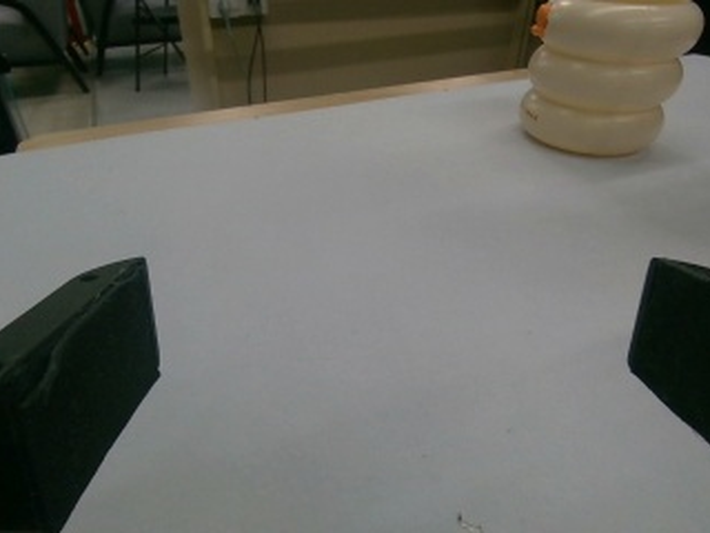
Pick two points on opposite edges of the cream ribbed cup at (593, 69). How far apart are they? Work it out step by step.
True size ≈ 9.9 cm
Endpoints: (532, 58), (678, 85)
Size in the image = √((678 − 532)² + (85 − 58)²) = 148 px
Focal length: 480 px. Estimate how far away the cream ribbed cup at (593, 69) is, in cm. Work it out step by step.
Depth = focal length × true size / size in the image = 480 × 9.9 / 148 = 32.1 cm
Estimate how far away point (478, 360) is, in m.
0.190
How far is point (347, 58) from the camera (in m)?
1.625
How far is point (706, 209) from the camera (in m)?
0.291
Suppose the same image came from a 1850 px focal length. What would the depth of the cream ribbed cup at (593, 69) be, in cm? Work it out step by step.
Depth = focal length × true size / size in the image = 1850 × 9.9 / 148 = 123.8 cm
